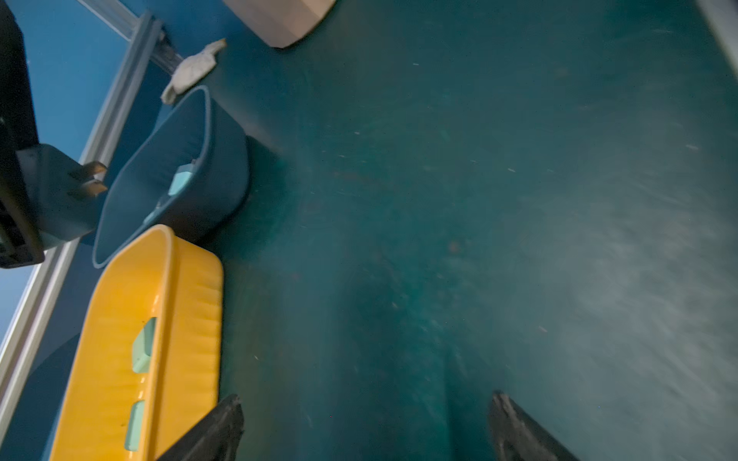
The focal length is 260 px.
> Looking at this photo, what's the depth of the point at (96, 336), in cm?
Approximately 27 centimeters.
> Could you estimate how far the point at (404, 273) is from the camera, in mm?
Approximately 182 millimeters.
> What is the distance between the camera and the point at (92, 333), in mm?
Approximately 269 millimeters.
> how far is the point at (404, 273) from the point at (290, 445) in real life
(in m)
Approximately 0.14 meters.
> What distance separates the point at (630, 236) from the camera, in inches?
Approximately 5 inches.
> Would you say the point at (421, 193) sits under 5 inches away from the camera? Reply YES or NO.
NO.
